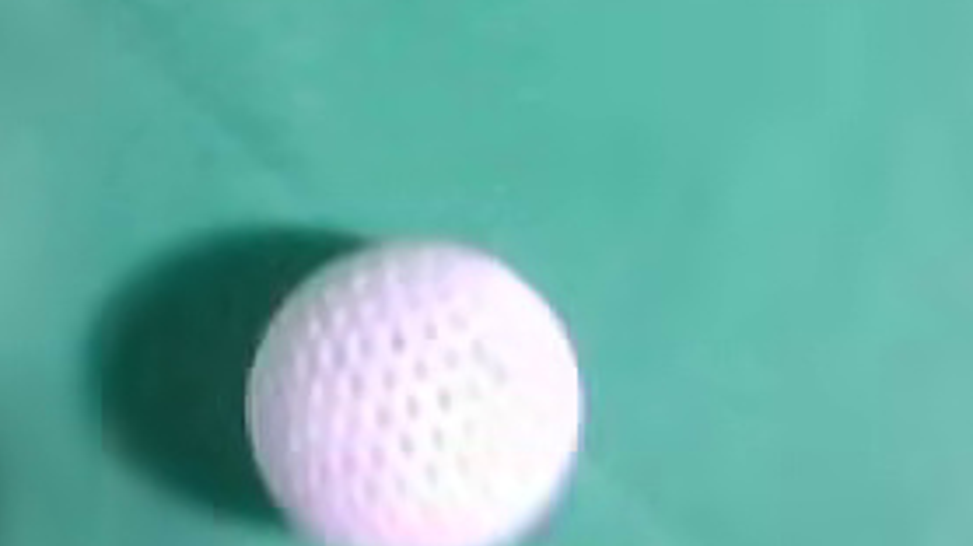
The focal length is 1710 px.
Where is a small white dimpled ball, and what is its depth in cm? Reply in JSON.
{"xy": [414, 390], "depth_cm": 18.9}
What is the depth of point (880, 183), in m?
0.230
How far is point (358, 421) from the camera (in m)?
0.190
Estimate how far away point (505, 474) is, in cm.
19.2
